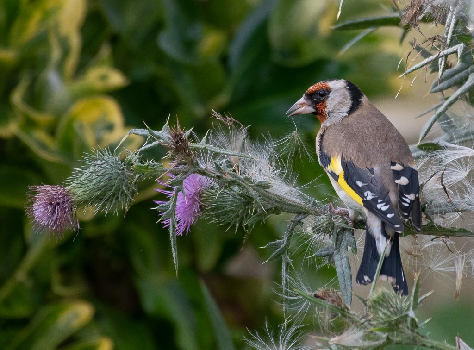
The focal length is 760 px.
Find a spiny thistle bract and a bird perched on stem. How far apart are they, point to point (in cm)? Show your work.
Spiny thistle bract: pixel (103, 182), depth ≈ 34.2 cm
Bird perched on stem: pixel (366, 172), depth ≈ 42.1 cm
Difference across the image ≈ 13.1 cm
Depth difference = 42.1 - 34.2 = 7.9 cm
Distance = sqrt(difference across the image^2 + depth difference^2) = sqrt(13.1^2 + 7.9^2) = 15.3 cm
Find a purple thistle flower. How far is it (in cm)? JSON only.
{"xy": [185, 201], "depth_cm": 36.0}
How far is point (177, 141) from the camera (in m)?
0.327
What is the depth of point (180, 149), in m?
0.329
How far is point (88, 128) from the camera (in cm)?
62.0
